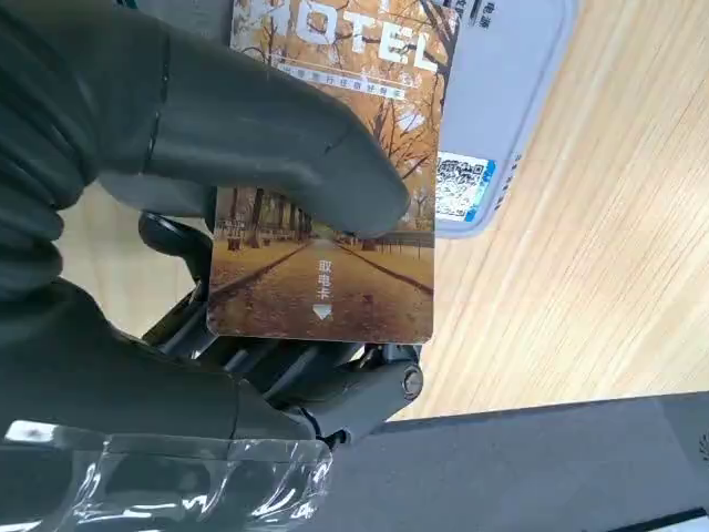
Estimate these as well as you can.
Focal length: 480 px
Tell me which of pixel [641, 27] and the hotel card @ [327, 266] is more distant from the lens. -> Pixel [641, 27].
